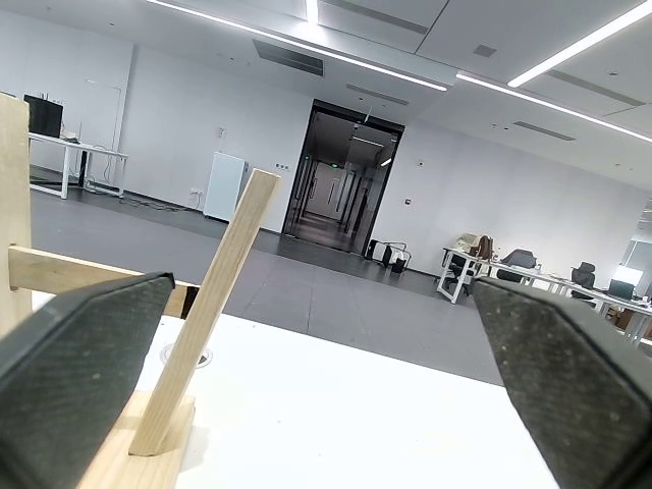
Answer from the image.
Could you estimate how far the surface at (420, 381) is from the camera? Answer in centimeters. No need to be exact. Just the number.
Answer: 47
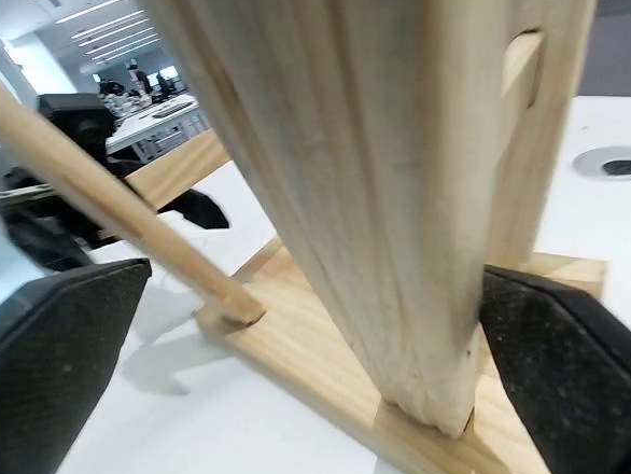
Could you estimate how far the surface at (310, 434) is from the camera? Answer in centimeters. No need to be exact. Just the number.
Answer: 17
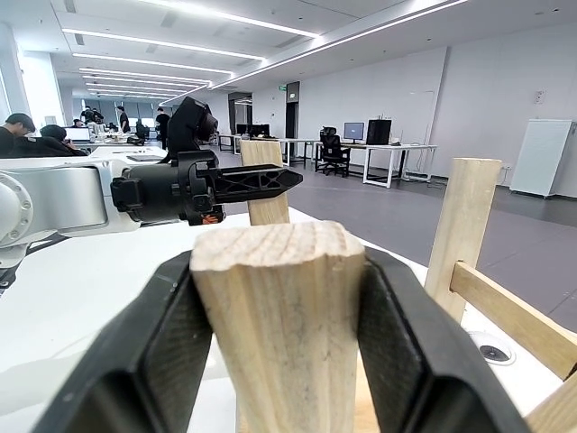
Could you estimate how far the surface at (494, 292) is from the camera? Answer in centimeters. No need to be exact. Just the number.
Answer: 21
